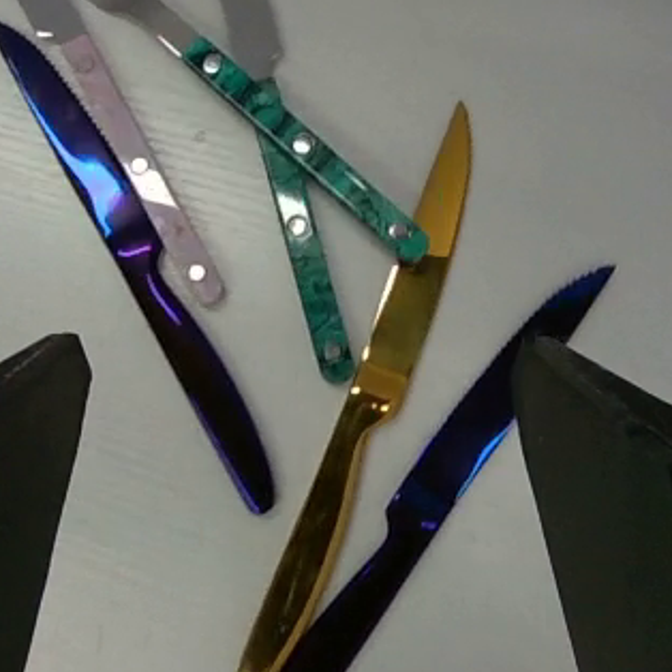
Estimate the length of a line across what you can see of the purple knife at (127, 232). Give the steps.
Physical span ≈ 20.0 cm
Edges: (19, 32), (273, 501)
Span in pixels = sqrt((273 - 19)^2 + (501 - 32)^2) = 533 px
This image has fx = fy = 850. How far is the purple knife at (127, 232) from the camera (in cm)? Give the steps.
Depth = focal length * physical span / span in pixels = 850 * 20.0 / 533 = 31.9 cm
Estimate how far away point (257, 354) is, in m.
0.30
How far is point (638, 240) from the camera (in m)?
0.30
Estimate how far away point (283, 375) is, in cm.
29.8
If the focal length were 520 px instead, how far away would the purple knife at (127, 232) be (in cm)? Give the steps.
Depth = focal length * physical span / span in pixels = 520 * 20.0 / 533 = 19.5 cm
